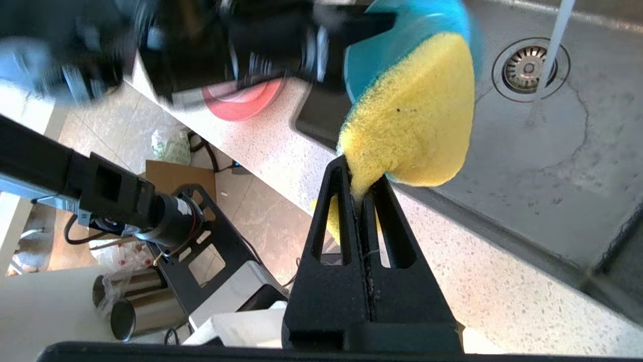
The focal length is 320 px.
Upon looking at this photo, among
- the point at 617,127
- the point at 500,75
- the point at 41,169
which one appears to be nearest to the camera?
the point at 41,169

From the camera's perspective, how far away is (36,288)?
5.314ft

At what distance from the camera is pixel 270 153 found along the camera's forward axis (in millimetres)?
553

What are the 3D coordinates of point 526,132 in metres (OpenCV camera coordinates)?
(0.363, -0.090, 0.569)

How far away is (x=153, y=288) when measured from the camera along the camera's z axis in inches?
71.96

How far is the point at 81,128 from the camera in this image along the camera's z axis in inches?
102.96

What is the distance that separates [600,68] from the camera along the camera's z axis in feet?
1.73

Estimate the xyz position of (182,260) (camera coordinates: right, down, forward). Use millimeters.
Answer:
(-265, 147, 610)

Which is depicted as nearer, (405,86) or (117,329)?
(405,86)

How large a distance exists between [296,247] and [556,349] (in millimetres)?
1315

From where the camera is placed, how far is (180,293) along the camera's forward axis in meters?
0.58

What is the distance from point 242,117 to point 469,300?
0.44 meters

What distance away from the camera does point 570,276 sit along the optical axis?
1.634ft

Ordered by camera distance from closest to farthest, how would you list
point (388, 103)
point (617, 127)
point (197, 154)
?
1. point (388, 103)
2. point (617, 127)
3. point (197, 154)

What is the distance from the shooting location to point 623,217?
1.600ft

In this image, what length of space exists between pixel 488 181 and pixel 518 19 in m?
0.30

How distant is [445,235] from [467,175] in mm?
246

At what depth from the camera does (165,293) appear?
5.890 ft

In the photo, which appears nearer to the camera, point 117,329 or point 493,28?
point 493,28

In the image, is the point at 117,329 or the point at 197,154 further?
the point at 197,154

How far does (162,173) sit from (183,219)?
3.792 feet

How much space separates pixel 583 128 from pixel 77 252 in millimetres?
2976

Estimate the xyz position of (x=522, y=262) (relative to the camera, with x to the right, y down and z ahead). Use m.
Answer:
(0.229, 0.091, 0.367)
